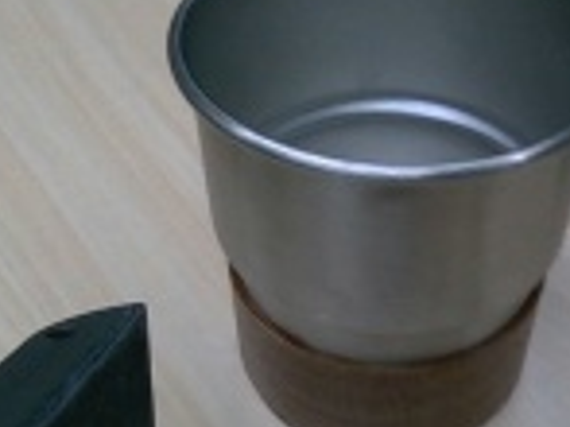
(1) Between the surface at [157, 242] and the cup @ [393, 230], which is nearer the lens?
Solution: The cup @ [393, 230].
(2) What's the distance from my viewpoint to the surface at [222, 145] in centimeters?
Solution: Roughly 13.2 centimetres.
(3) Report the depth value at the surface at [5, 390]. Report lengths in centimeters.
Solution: Roughly 7.8 centimetres.
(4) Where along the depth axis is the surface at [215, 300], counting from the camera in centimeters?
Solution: Roughly 21.4 centimetres.
